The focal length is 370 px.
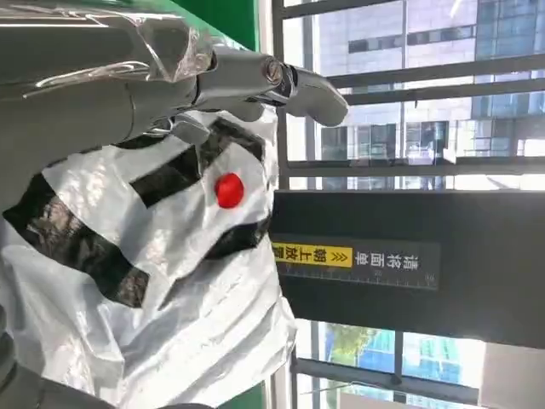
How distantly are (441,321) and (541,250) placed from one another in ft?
0.34

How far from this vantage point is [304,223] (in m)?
0.40

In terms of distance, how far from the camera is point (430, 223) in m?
0.35

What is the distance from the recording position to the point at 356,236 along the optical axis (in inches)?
14.84

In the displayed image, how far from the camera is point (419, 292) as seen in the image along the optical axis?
36.3 centimetres

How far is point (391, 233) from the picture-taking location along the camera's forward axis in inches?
14.34

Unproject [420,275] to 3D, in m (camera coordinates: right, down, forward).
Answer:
(0.140, 0.068, 0.359)

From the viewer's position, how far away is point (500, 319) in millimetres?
341

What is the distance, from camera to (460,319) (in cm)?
35.3

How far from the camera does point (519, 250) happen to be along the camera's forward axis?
329mm

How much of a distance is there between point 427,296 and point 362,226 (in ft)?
0.29

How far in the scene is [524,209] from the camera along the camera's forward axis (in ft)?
1.06

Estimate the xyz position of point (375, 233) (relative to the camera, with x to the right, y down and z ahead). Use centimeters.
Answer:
(10.1, 2.8, 36.9)

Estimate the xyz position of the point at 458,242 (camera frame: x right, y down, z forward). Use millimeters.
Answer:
(168, 34, 344)
